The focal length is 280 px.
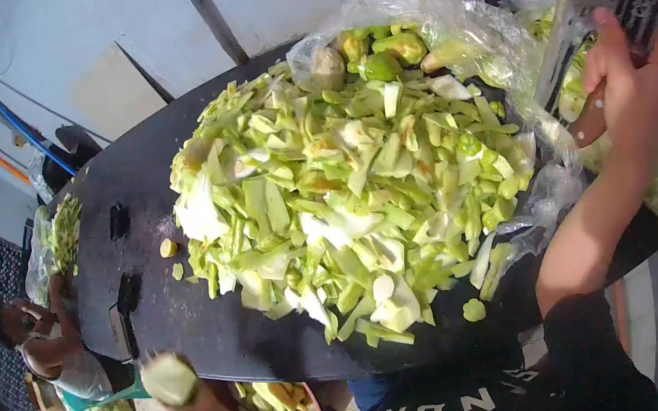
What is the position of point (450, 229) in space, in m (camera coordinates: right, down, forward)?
(0.168, 0.035, 0.361)

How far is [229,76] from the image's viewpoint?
2.165ft

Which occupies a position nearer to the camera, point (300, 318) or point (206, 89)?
point (300, 318)

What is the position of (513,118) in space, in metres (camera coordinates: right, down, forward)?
(0.325, -0.152, 0.395)

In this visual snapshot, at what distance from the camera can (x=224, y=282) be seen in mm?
461

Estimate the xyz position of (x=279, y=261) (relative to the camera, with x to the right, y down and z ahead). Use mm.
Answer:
(-73, 82, 398)

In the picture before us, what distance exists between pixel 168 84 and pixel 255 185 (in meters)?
1.201

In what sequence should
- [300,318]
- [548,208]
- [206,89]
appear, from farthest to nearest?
[206,89], [300,318], [548,208]

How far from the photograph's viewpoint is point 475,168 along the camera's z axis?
36.7 centimetres

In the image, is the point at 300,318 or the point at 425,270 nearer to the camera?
the point at 425,270

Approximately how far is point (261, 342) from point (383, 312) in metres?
0.219

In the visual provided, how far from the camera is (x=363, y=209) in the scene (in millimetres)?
370

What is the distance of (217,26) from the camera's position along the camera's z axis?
102.9 cm

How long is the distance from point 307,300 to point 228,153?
0.252m

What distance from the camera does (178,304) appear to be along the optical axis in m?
0.497

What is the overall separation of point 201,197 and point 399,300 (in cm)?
33.0

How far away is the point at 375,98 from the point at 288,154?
182 millimetres

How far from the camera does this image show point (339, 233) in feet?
1.286

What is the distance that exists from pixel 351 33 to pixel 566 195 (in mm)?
485

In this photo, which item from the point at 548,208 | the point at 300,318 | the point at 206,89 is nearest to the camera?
the point at 548,208

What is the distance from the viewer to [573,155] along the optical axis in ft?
0.928

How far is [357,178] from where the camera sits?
368mm
